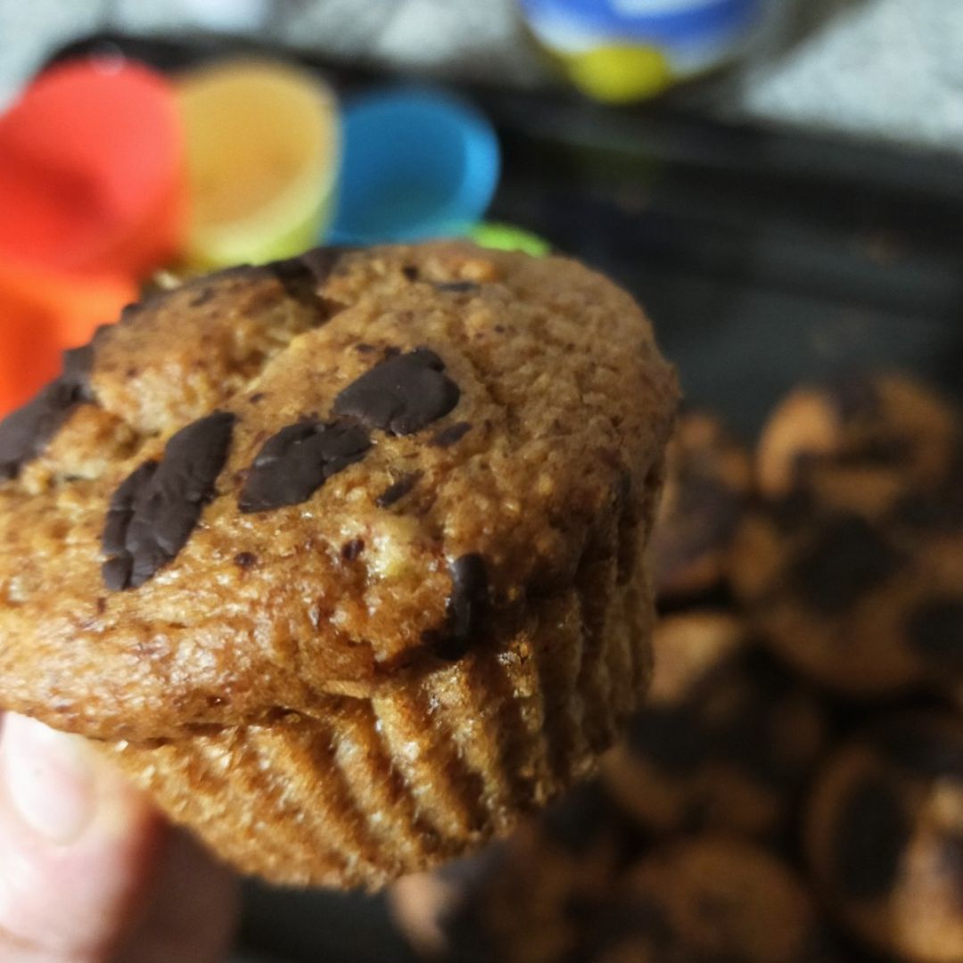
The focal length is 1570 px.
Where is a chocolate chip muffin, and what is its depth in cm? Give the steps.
Pixel: (717, 735)
Edge pixels: (701, 827), (734, 615)
Apparent size = sqrt((734 - 701)**2 + (827 - 615)**2) = 215 px
Actual size ~ 6.0 cm
Depth = focal length * actual size / apparent size = 1570 * 6.0 / 215 = 43.8 cm
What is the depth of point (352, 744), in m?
0.28
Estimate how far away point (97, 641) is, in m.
0.26
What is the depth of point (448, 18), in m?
0.60
